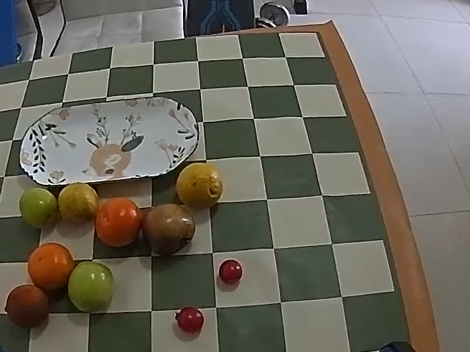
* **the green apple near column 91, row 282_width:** 56 millimetres
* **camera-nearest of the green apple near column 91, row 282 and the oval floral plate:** The green apple
